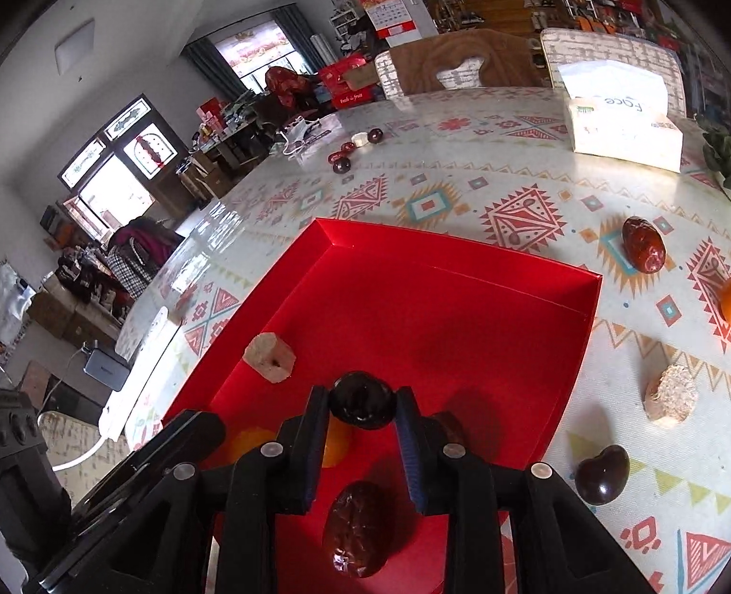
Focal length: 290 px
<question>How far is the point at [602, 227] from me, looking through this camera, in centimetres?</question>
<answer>16.8</answer>
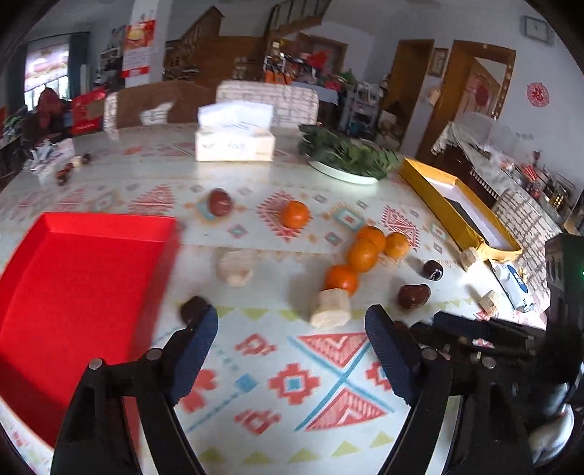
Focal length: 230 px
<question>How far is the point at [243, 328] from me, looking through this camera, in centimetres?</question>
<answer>17.1</answer>
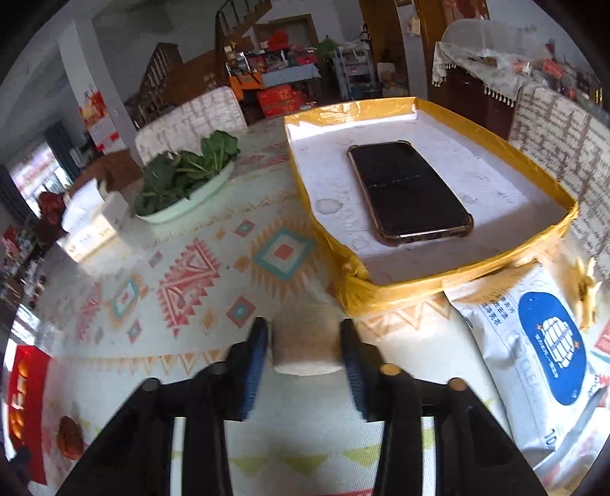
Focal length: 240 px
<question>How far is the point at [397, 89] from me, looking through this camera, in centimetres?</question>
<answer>223.2</answer>
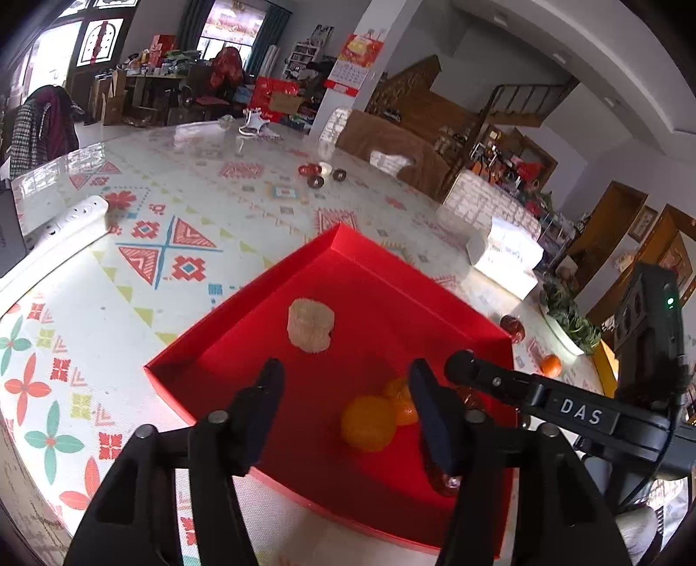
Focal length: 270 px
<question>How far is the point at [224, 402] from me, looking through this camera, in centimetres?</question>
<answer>13.9</answer>
